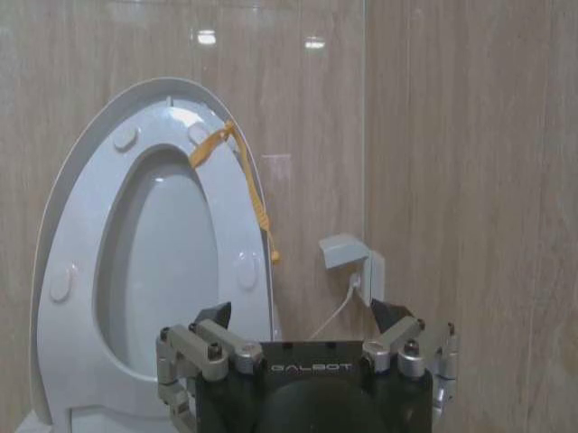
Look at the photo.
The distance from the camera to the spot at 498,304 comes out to 379 mm.
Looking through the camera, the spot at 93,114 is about 759 mm away.
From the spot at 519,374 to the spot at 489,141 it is 229 mm.
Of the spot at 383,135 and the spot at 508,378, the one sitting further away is the spot at 383,135.
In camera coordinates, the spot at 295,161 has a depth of 838 mm.
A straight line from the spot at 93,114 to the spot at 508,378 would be 963 mm long.
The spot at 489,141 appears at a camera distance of 395 mm.
